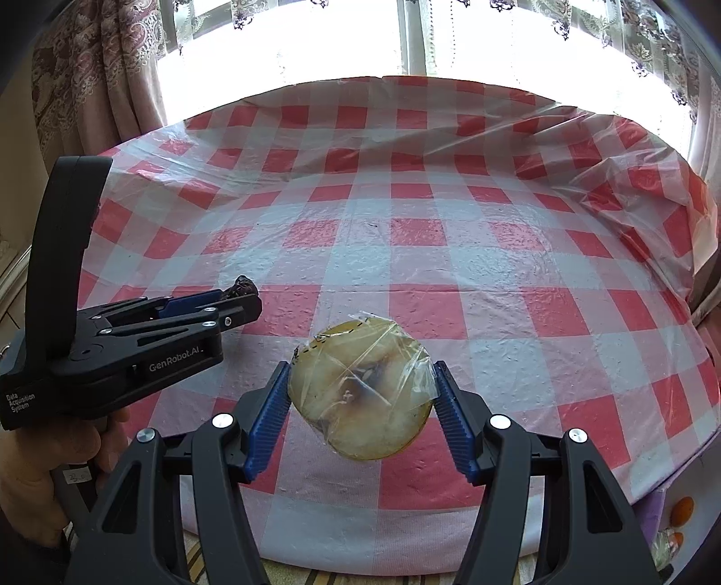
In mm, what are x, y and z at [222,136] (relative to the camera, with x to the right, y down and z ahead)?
(-278, -323, 431)

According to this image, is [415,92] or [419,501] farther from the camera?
[415,92]

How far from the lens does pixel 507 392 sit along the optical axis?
0.15m

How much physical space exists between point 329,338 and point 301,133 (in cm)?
47.1

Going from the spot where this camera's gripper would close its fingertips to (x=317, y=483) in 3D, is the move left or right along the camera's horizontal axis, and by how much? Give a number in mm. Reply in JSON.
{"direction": "left", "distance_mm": 25}

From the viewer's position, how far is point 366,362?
113mm

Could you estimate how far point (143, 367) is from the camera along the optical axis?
80mm

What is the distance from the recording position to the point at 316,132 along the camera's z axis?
1.462 ft

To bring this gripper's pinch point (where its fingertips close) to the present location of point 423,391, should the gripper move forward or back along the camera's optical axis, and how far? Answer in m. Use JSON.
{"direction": "back", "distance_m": 0.026}

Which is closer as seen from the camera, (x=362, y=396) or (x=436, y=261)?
(x=362, y=396)

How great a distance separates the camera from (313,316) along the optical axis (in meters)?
0.21

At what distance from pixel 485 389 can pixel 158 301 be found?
22.6 cm

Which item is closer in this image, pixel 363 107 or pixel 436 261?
pixel 436 261

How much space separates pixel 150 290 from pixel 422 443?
31.6 cm

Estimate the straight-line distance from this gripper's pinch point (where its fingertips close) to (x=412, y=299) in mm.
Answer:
97

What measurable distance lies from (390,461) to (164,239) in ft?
1.30

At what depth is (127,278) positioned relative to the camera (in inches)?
10.67

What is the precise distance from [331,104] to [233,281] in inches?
15.95

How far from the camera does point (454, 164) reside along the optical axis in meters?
0.42

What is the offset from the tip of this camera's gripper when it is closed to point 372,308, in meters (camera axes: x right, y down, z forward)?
(0.006, -0.029, 0.080)

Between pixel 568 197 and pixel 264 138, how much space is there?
1.803ft

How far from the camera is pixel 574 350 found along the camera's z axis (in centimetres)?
16.1

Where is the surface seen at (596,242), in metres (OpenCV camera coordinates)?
(0.300, -0.072, 0.256)

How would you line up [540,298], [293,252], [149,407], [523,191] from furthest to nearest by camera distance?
[523,191] → [293,252] → [540,298] → [149,407]

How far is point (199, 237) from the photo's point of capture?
0.33 metres

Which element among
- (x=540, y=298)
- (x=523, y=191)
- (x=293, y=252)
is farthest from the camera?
(x=523, y=191)

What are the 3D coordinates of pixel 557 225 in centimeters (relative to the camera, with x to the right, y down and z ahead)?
(24.8, -9.3, 28.2)
